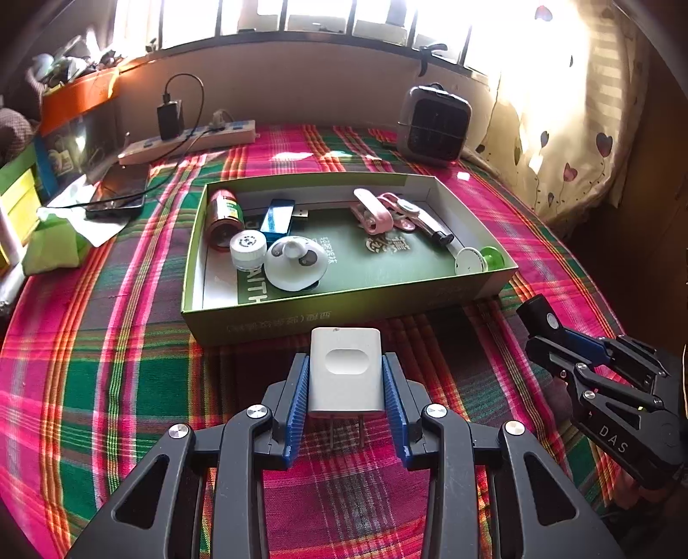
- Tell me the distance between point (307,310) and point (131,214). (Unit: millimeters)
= 242
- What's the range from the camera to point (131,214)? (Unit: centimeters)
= 21.1
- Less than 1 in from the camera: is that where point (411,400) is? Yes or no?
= no
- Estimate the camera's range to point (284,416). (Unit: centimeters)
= 7.5
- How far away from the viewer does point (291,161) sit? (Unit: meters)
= 0.324
